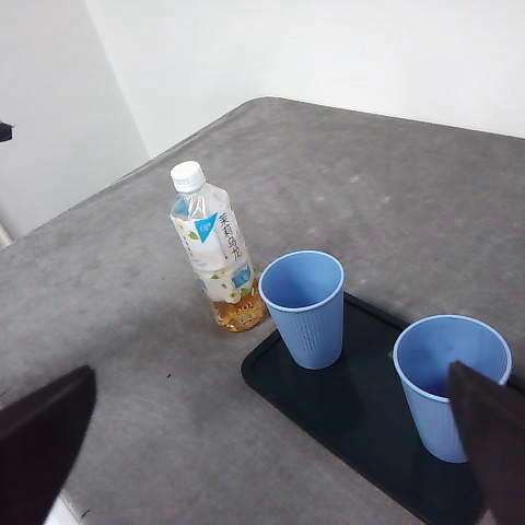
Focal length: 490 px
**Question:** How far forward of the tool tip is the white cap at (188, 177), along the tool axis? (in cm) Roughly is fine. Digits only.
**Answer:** 36

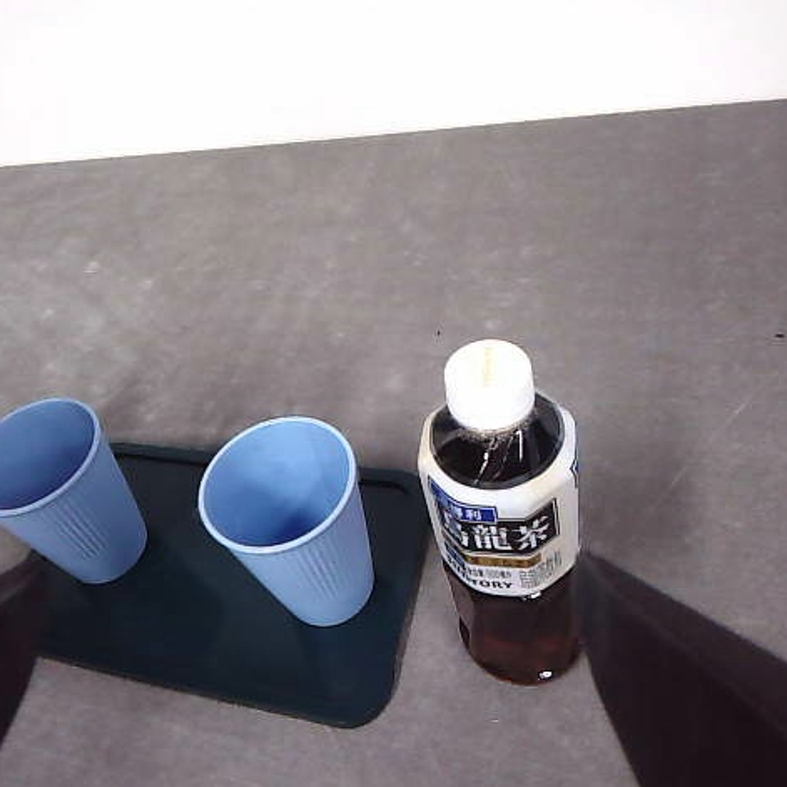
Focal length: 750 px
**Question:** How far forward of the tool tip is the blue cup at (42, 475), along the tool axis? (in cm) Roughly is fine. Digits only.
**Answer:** 32

